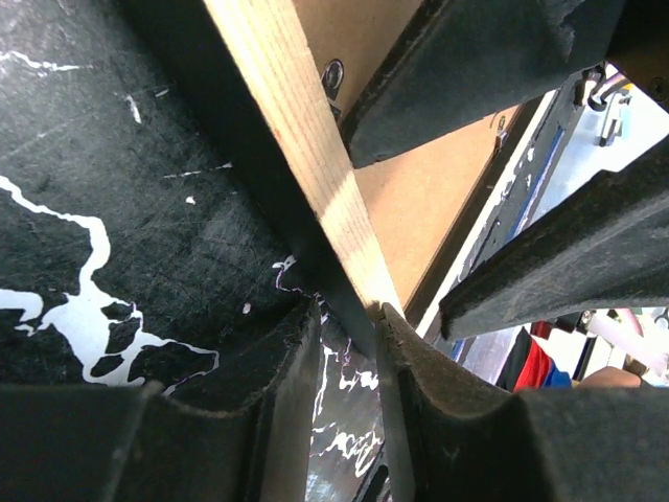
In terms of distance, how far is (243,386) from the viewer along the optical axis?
0.079 m

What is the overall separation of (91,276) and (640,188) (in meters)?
0.090

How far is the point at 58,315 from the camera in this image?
79mm

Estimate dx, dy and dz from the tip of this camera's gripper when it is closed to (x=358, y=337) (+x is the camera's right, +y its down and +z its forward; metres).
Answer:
(0.006, 0.015, 0.028)

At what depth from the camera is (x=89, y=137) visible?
73 mm

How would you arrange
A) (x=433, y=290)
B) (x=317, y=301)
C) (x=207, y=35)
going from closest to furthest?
(x=207, y=35)
(x=317, y=301)
(x=433, y=290)

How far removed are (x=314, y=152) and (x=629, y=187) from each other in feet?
0.180

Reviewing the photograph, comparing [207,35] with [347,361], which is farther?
[347,361]

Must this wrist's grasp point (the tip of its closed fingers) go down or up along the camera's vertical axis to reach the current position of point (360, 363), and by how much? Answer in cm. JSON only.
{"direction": "down", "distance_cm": 3.3}

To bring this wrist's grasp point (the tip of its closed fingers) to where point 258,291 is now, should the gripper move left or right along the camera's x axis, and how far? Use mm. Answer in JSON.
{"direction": "left", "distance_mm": 24}

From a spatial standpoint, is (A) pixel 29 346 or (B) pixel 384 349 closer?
(A) pixel 29 346

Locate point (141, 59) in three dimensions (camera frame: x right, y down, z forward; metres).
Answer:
(-0.032, -0.032, 0.076)

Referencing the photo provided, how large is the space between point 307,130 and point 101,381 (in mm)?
65

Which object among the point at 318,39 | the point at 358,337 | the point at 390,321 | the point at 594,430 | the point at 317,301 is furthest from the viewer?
the point at 358,337

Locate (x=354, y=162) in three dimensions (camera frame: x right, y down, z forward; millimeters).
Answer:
(5, -22, 111)

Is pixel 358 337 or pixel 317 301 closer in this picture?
pixel 317 301

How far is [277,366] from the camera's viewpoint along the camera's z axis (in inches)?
3.55

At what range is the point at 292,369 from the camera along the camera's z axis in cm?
9.2

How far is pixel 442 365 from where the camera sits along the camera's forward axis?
90 mm

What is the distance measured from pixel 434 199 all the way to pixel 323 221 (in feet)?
0.305

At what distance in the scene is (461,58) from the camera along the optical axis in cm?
10.0

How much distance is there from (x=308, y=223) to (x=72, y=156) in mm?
49

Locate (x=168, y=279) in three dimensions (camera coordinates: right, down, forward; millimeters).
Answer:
(-35, 6, 97)

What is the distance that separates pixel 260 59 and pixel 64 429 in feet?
0.191

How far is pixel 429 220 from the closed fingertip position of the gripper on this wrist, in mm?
61

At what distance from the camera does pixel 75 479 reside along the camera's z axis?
30 millimetres

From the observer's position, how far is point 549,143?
430mm
